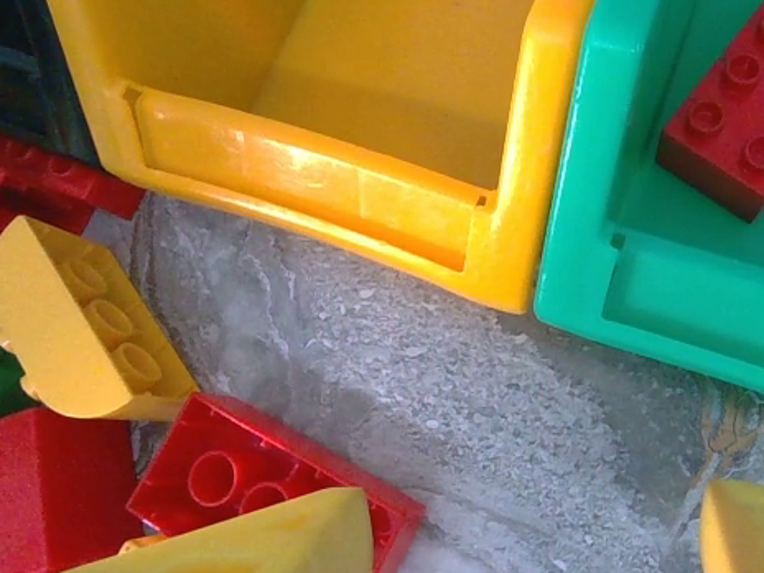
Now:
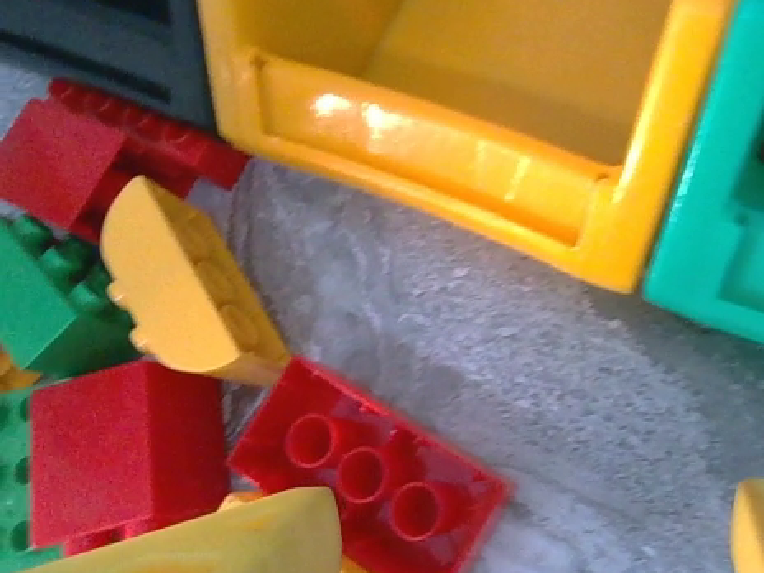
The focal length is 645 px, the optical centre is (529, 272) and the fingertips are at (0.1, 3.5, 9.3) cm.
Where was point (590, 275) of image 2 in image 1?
[481, 298]
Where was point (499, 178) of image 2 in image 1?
[383, 206]
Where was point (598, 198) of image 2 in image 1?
[478, 224]
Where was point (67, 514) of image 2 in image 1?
out of view
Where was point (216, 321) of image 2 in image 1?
[107, 364]
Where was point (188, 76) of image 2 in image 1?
[62, 108]
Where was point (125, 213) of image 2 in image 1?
[5, 257]
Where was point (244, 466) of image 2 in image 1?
[144, 510]
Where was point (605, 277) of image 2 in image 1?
[495, 299]
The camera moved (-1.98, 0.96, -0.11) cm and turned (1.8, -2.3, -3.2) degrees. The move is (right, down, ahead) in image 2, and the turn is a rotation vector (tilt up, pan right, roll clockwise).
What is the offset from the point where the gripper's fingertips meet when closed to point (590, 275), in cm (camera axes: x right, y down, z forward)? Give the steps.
Match in image 1: (481, 298)
Lens distortion: small
Corrected for the turn = (481, 298) rotated by (-1.8, 2.3, 3.2) degrees = (505, 316)
Shift in x = 505 - 590 = -85 px
Pixels from centre = 505 - 529 = -24 px
Depth = (focal length · move right - pixels from centre · move ahead) / shift = (645 · (-1.98) - (-24) · (-0.11)) / (-85) = (-1277.1 - 2.64) / (-85) = -1279.74 / (-85) = 15.1 cm
Right of the camera = (x - centre x) · depth / focal length = (590 - 529) · 15.1 / 645 = 1.4 cm
Down from the camera = (y - centre y) · depth / focal length = (275 - 272) · 15.1 / 645 = 0.1 cm
From the fingertips = (right, down, depth) - fingertips = (1.4, 0.1, 15.1) - (0.1, 3.5, 9.3) = (1.3, -3.4, 5.8) cm
Between the fingers? no
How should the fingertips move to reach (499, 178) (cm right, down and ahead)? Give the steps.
Match in image 1: (383, 206)
Lens distortion: small
Corrected for the turn = (383, 206) rotated by (-1.8, 2.3, 3.2) degrees = (414, 220)
Shift in x = 414 - 499 = -85 px
Pixels from centre = 414 - 529 = -115 px
Depth = (focal length · move right - pixels from centre · move ahead) / shift = (645 · (-1.98) - (-115) · (-0.11)) / (-85) = (-1277.1 - 12.65) / (-85) = -1289.75 / (-85) = 15.2 cm
Right of the camera = (x - centre x) · depth / focal length = (499 - 529) · 15.2 / 645 = -0.7 cm
Down from the camera = (y - centre y) · depth / focal length = (178 - 272) · 15.2 / 645 = -2.2 cm
From the fingertips = (right, down, depth) - fingertips = (-0.7, -2.2, 15.2) - (0.1, 3.5, 9.3) = (-0.8, -5.7, 5.9) cm
Between the fingers? no
